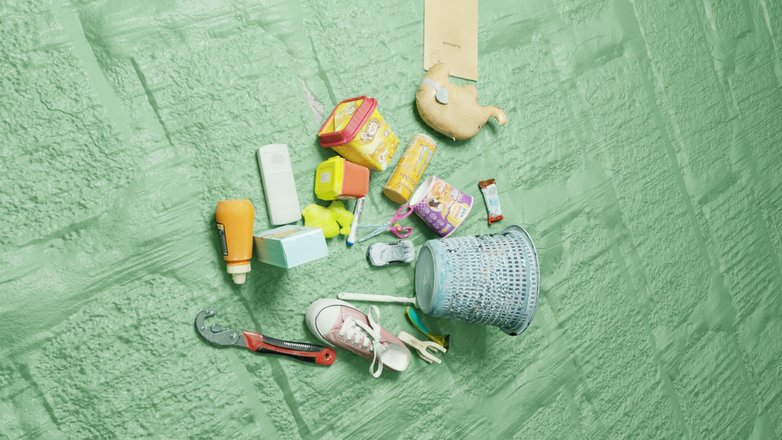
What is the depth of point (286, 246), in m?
0.94
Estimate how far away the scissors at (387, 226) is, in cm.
113.0
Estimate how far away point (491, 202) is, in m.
1.27
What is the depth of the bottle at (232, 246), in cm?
98.4
